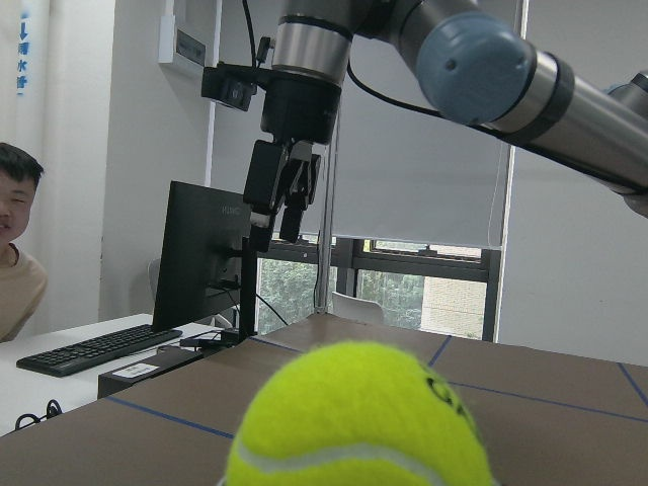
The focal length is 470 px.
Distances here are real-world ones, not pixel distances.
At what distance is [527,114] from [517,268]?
80.20 inches

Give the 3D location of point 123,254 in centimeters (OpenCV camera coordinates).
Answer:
(-98.5, 4.7, 230.4)

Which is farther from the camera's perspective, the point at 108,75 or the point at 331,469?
the point at 108,75

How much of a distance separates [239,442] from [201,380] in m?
0.723

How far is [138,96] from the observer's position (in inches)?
90.71

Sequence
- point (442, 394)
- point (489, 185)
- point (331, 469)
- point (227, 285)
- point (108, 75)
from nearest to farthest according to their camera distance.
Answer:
point (331, 469), point (442, 394), point (227, 285), point (108, 75), point (489, 185)

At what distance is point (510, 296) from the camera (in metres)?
2.292

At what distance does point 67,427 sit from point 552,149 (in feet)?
2.147

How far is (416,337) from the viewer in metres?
1.220

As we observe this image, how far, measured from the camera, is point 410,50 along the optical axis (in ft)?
1.372

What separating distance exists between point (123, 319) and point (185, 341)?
19.01 inches

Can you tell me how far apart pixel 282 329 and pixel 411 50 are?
88.8cm

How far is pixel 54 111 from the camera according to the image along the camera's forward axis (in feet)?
7.313

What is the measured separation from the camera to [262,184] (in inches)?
16.08

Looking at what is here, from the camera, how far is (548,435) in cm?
68.9

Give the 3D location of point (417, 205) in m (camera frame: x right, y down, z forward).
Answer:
(0.494, -0.211, 2.479)

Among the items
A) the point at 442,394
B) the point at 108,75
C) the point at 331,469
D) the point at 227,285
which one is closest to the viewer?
the point at 331,469

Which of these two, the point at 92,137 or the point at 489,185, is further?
the point at 489,185

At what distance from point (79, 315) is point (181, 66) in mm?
1383

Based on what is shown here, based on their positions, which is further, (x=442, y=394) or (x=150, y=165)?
(x=150, y=165)

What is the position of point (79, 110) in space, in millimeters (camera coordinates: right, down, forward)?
(-1141, -626, 2189)

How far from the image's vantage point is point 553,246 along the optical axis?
2.224 metres

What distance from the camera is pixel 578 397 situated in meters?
0.867
